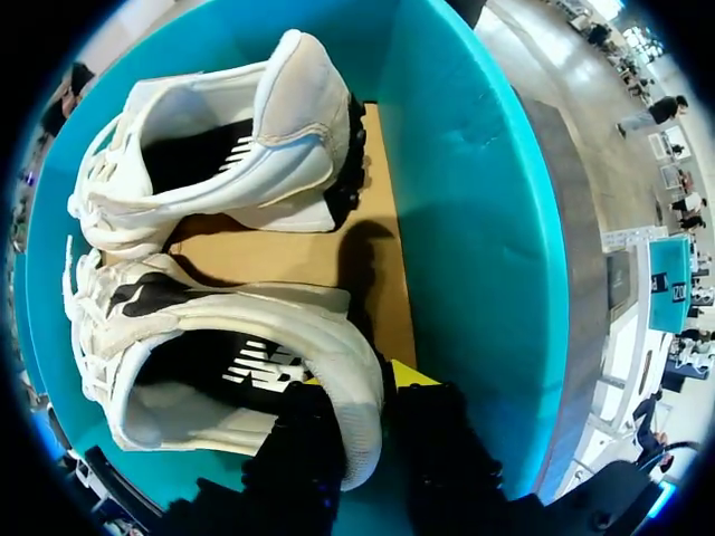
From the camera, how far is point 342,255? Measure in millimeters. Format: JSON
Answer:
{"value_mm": 171}
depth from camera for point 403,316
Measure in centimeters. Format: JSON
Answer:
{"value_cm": 17.7}
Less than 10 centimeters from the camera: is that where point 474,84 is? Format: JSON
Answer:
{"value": true}
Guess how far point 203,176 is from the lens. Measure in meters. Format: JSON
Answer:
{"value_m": 0.118}
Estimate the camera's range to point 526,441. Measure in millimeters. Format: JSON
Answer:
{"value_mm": 50}
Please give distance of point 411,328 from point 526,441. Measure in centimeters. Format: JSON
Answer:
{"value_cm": 13.0}
